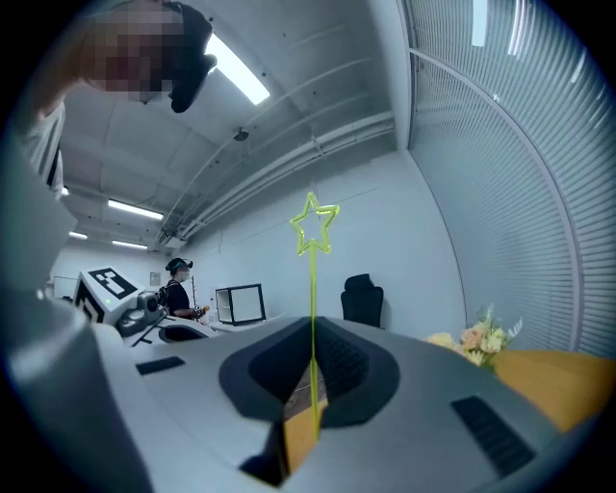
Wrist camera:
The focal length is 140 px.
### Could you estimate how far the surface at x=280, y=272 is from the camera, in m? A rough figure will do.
Approximately 2.20m

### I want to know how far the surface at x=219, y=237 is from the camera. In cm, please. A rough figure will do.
Approximately 307cm

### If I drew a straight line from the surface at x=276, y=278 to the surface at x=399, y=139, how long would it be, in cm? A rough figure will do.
Approximately 262cm

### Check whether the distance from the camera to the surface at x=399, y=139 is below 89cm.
No

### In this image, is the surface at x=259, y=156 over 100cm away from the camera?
Yes

